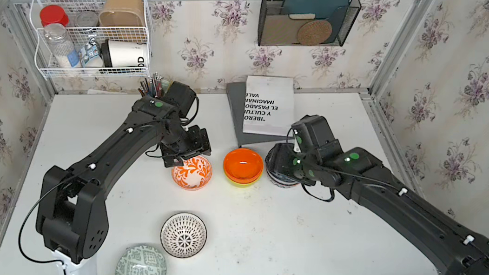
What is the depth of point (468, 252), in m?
0.43
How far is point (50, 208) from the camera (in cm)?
50.2
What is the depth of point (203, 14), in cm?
104.9
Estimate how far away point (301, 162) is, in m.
0.69
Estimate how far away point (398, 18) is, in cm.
105.2
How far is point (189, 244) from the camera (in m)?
0.86
